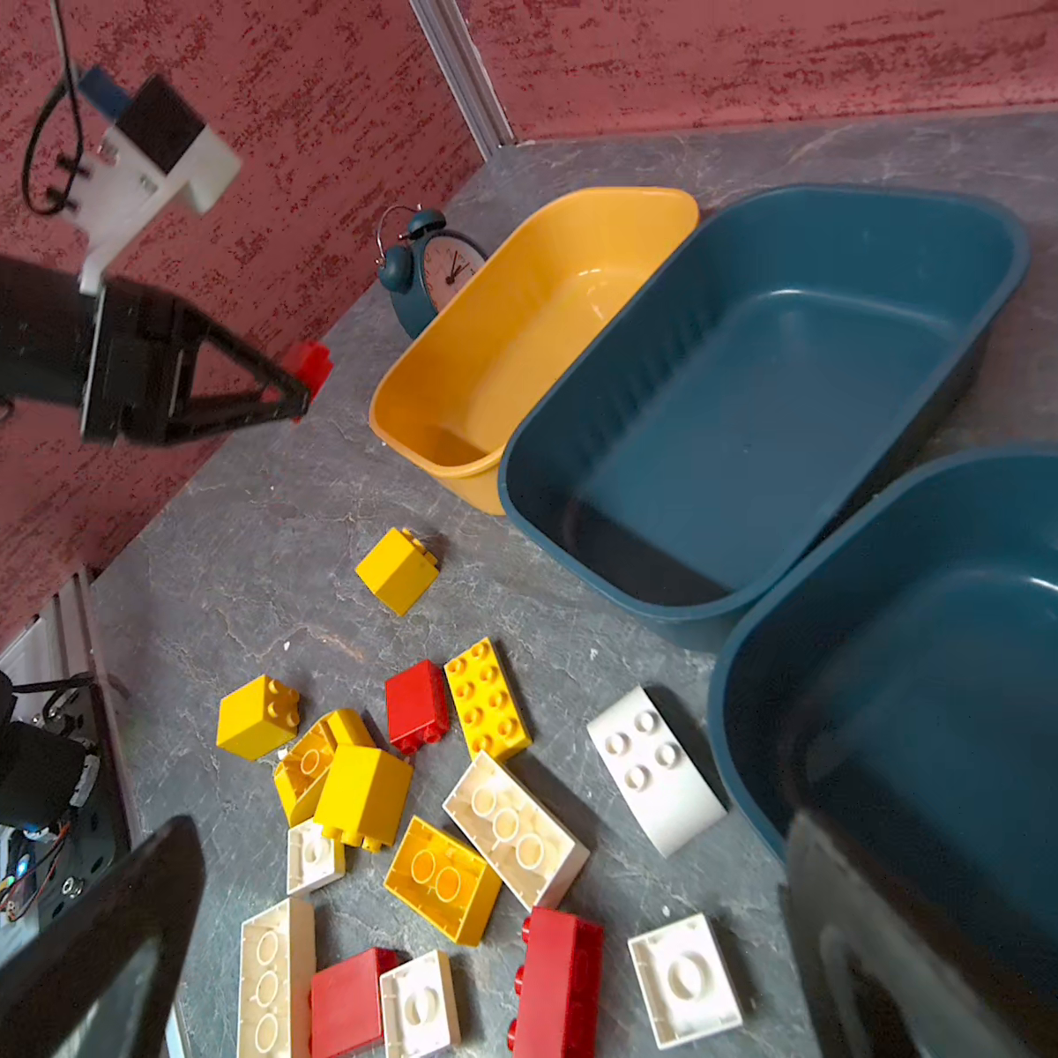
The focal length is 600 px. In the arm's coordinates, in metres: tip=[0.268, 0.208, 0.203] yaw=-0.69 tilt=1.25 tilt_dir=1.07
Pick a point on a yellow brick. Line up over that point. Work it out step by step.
Yellow brick: pixel (444, 879)
Spot straight below the gripper: (718, 981)
Offset right in the picture ~ -0.112 m
Offset up in the picture ~ 0.041 m
Picture right, in the arm's axes = (cos(yaw), sin(yaw)) = (cos(-0.69), sin(-0.69)) = (0.771, -0.637)
Picture up, in the arm's axes = (-sin(yaw), cos(yaw)) = (0.637, 0.771)
Move = offset right * picture right + offset up * picture up = -0.112 * (0.771, -0.637) + 0.041 * (0.637, 0.771) = (-0.060, 0.103) m
New position = tip + move = (0.268, 0.208) + (-0.060, 0.103) = (0.208, 0.311) m
Length of the move = sqrt((-0.060)**2 + 0.103**2) = 0.119 m
Lined up already (within 0.02 m)? 0.119 >= 0.02, so no
